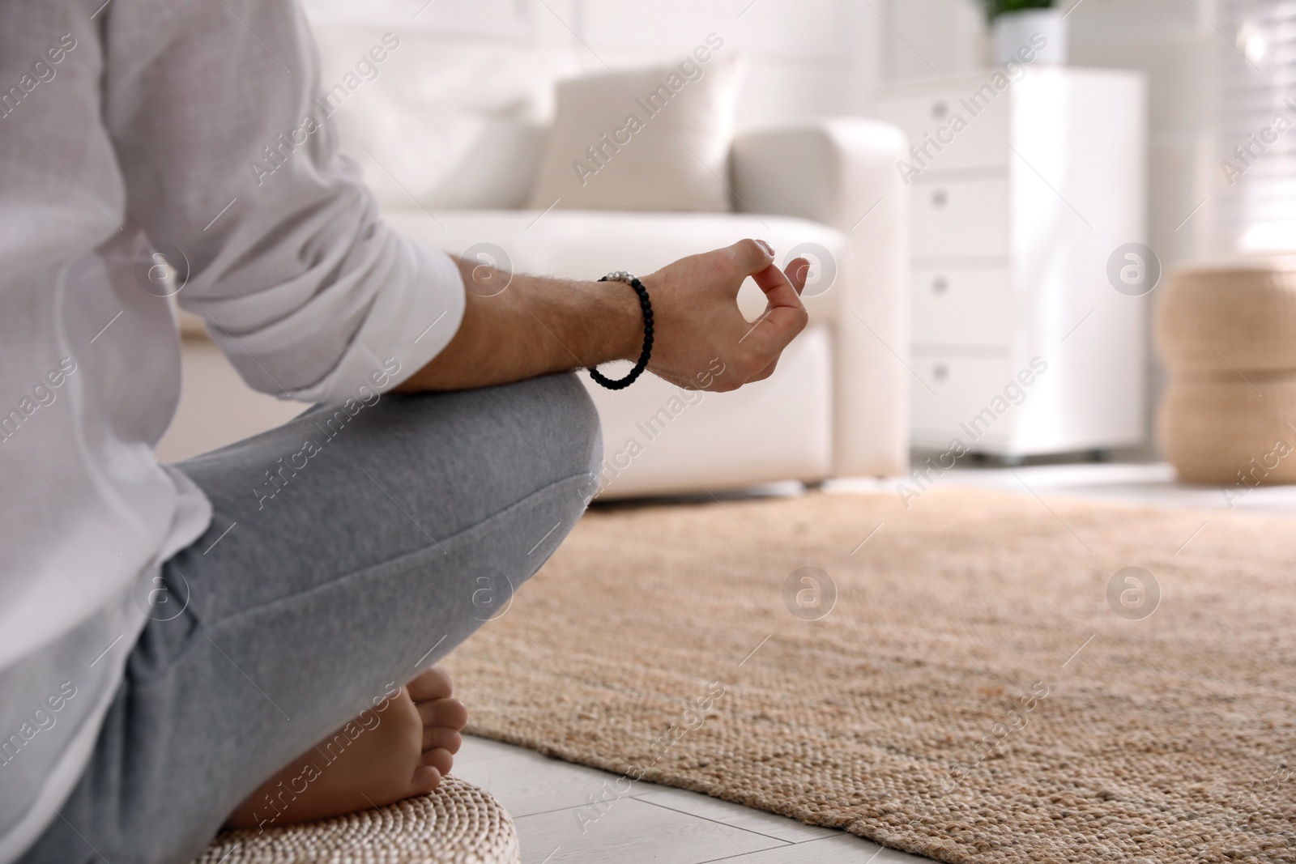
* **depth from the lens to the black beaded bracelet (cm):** 124.8
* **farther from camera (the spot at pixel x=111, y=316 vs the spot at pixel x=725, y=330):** spot at pixel x=725, y=330
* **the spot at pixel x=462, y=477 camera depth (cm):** 110.2
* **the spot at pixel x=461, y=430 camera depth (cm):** 112.1
